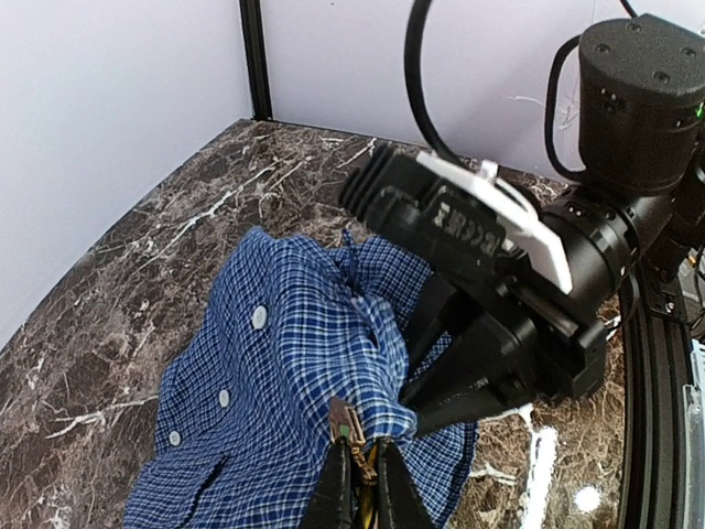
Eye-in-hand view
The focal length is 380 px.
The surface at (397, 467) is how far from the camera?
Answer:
3.1 inches
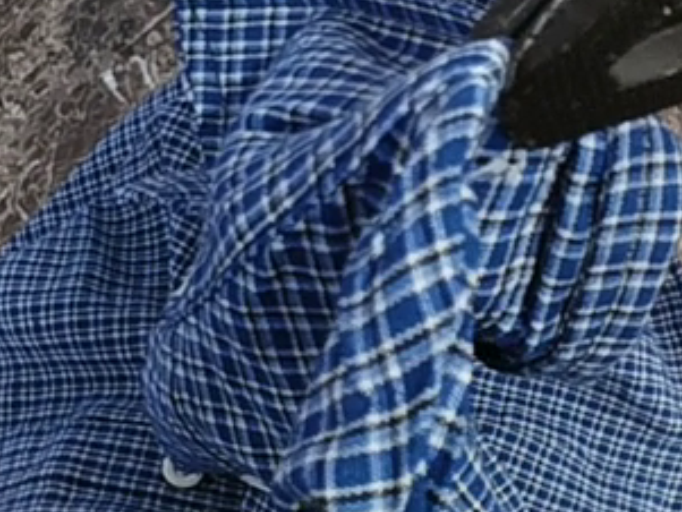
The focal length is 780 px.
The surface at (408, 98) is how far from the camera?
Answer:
3.8 inches
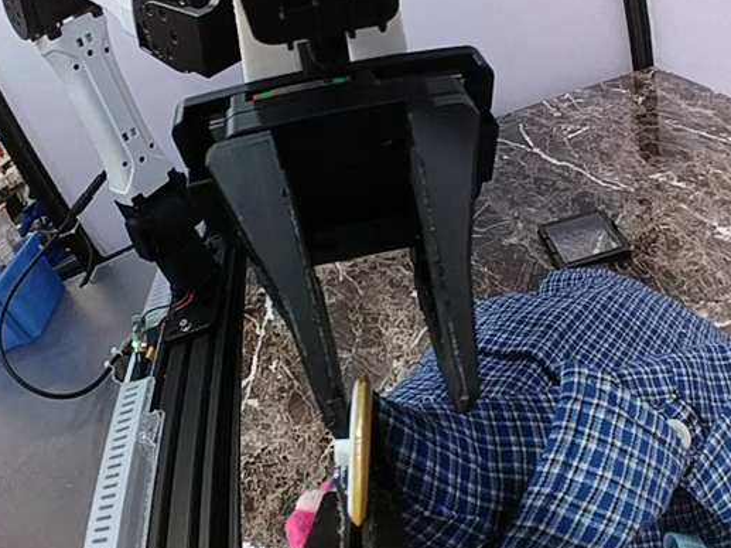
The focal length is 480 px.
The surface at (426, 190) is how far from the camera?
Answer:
4.7 inches
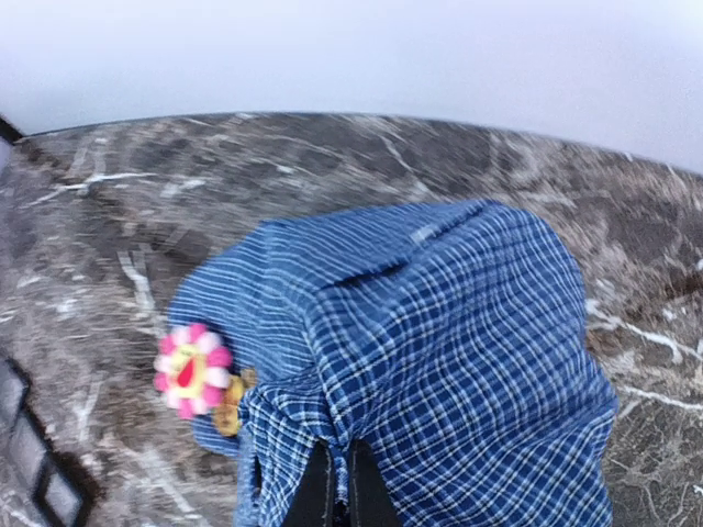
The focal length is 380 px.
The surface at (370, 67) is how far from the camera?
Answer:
10.8 inches
